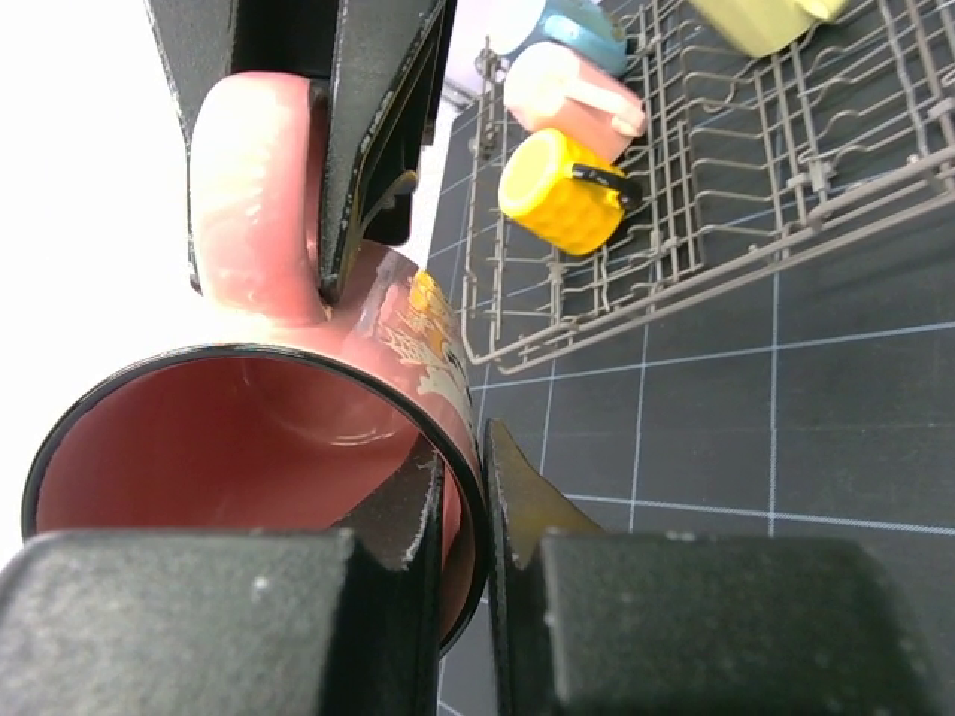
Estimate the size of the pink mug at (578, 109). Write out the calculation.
Real size ≈ 12.6 cm
Endpoints: (511, 65), (628, 142)
Apparent size = √((628 − 511)² + (142 − 65)²) = 140 px
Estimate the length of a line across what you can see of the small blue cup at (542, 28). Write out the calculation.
Real size ≈ 12.4 cm
Endpoints: (497, 21), (625, 42)
Apparent size = √((625 − 497)² + (42 − 21)²) = 130 px
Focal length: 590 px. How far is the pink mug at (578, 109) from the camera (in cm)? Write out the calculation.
Depth = focal length × real size ÷ apparent size = 590 × 12.6 ÷ 140 = 53.1 cm
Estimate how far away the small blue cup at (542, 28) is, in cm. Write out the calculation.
Depth = focal length × real size ÷ apparent size = 590 × 12.4 ÷ 130 = 56.3 cm
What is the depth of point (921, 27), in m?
0.35
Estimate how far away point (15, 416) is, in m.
0.57
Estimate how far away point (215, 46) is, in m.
0.11
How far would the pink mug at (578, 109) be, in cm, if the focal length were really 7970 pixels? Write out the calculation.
Depth = focal length × real size ÷ apparent size = 7970 × 12.6 ÷ 140 = 717.3 cm
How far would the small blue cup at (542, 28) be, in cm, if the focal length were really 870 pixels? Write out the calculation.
Depth = focal length × real size ÷ apparent size = 870 × 12.4 ÷ 130 = 83.0 cm
